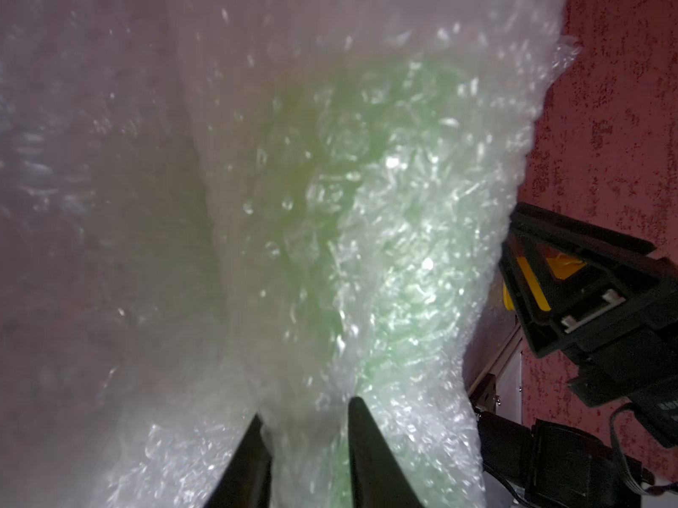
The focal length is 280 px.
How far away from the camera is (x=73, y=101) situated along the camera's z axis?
0.076 m

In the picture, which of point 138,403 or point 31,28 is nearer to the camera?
point 31,28

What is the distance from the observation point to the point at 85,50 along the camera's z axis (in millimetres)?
77

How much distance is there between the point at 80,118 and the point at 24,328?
0.200ft

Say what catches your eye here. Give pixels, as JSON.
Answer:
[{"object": "blurred green glass", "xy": [304, 197]}]

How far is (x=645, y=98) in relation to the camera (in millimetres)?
477

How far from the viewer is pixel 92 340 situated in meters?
0.089

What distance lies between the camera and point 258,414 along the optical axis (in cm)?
8.2

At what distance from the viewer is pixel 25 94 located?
69 mm

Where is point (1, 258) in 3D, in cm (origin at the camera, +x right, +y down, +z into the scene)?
(-9.4, 0.1, 7.0)

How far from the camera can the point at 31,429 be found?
0.079 metres

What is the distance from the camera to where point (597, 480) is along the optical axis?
0.300 m

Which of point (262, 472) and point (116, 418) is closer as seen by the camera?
point (262, 472)

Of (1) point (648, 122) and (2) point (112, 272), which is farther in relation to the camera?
(1) point (648, 122)

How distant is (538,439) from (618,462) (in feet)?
0.210

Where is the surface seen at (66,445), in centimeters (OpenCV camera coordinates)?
(-9.0, 5.9, 8.6)

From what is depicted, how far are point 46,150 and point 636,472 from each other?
498 millimetres

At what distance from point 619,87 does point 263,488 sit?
0.690m
